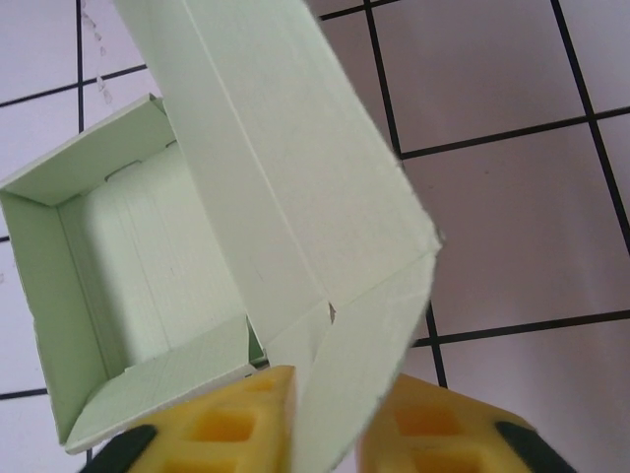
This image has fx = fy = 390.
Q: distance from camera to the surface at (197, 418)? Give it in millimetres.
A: 67mm
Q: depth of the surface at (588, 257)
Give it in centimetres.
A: 19.0cm
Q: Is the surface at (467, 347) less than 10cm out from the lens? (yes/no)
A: no
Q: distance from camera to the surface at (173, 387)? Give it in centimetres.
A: 17.8cm
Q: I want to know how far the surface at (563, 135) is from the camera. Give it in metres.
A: 0.202m
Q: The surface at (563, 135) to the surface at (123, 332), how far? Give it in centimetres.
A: 26.8cm
